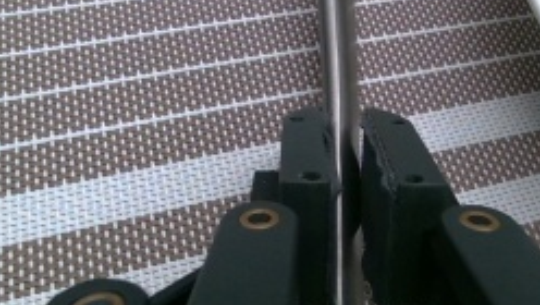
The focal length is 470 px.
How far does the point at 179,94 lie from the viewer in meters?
0.120

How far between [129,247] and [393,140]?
6.0 cm

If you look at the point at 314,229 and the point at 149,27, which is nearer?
the point at 314,229

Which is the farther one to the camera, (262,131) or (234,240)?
(262,131)

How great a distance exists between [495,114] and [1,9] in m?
0.133

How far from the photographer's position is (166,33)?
0.128 meters

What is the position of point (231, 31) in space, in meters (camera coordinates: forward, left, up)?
(0.129, 0.010, 0.032)

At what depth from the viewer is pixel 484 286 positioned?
5.7 cm

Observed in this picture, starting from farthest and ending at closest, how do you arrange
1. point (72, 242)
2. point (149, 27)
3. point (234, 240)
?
point (149, 27) > point (72, 242) > point (234, 240)

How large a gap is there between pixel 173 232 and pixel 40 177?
0.108ft

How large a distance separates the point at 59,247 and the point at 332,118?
0.064 m

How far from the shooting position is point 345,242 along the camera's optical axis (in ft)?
0.303

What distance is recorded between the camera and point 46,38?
0.126 meters

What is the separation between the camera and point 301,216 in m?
0.078

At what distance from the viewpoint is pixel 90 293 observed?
64mm

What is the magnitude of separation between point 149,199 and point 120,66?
37 mm

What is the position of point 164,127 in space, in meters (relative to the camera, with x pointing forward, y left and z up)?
(0.117, 0.025, 0.006)

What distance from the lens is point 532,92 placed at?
0.124 meters

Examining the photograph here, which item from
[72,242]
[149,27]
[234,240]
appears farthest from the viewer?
[149,27]

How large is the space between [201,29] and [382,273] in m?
0.081

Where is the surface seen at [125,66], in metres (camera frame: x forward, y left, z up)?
(0.123, 0.036, 0.022)

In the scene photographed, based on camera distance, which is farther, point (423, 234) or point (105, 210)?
point (105, 210)

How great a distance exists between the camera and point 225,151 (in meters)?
0.115
